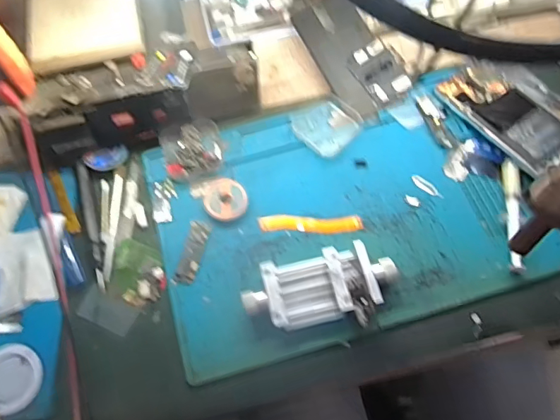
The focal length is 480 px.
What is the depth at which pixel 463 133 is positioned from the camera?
20.55 inches

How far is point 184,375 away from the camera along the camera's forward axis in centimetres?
43.2

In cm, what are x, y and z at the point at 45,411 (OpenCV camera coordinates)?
(-20.2, 17.3, 42.0)

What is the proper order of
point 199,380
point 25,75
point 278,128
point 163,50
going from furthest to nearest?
point 278,128
point 163,50
point 199,380
point 25,75

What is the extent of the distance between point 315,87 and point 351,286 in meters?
0.25

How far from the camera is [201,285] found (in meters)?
0.46

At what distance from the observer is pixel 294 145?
52.5cm

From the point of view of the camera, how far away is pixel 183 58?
468mm

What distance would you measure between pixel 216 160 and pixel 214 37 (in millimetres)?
179

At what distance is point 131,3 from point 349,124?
259mm

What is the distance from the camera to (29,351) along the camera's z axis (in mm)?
441

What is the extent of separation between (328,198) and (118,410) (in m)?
0.28

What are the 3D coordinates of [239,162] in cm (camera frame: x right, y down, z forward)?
(-4.3, -5.1, 51.6)

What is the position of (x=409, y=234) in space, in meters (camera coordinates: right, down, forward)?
(0.127, 0.023, 0.481)

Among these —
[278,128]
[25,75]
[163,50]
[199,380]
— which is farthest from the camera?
[278,128]

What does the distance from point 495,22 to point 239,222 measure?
400mm

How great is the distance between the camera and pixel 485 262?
1.518 feet

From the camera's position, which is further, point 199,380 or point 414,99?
point 414,99

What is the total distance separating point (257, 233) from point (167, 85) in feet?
0.56

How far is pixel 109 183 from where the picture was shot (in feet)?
1.68

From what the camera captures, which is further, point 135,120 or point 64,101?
point 135,120

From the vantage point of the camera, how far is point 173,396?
436 millimetres

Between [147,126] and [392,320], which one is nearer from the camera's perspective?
[392,320]
